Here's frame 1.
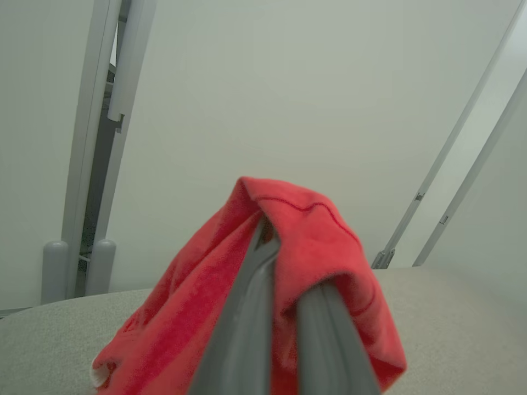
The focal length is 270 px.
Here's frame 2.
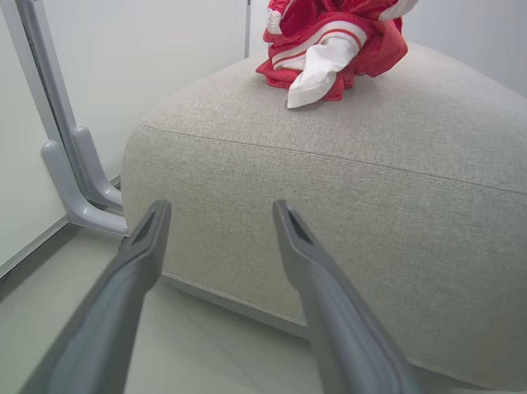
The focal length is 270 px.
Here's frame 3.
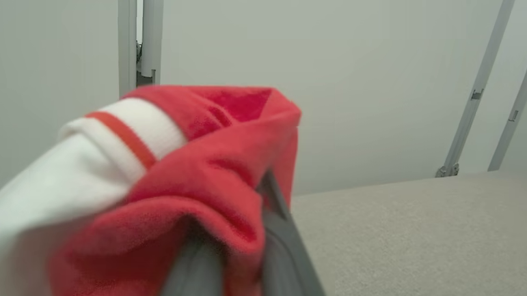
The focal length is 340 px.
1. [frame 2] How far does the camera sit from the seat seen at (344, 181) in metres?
About 0.25 metres from the camera.
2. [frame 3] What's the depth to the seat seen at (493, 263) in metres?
About 0.42 metres from the camera.
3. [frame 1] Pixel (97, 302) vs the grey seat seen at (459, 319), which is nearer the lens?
It looks like pixel (97, 302) is nearer.
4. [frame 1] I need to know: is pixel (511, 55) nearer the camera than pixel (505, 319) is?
No
